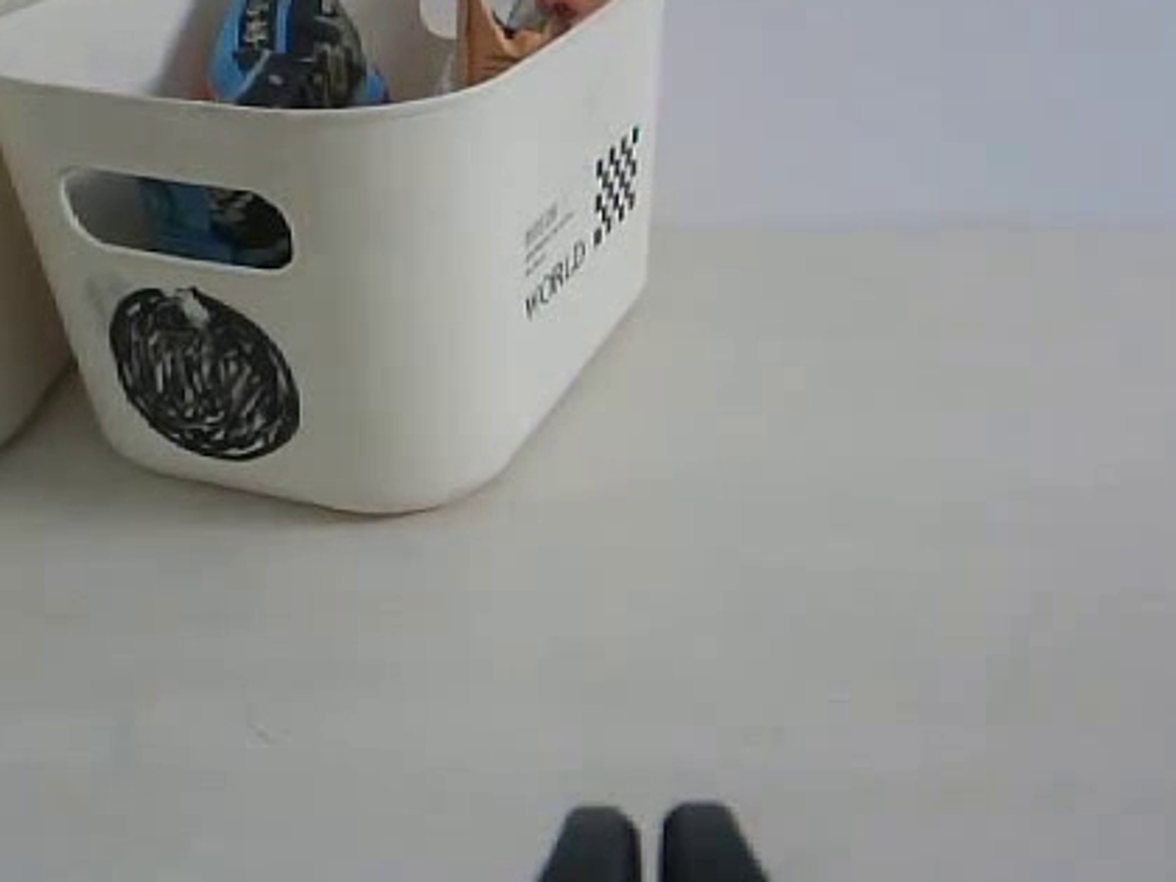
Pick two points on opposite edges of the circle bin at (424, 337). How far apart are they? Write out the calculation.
Actual size ≈ 23.5 cm
Opposite edges: (26, 217), (651, 217)
Apparent size = 651 - 26 = 625 px
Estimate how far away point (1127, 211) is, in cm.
65.6
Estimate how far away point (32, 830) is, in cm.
35.6
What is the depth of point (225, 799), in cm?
36.5
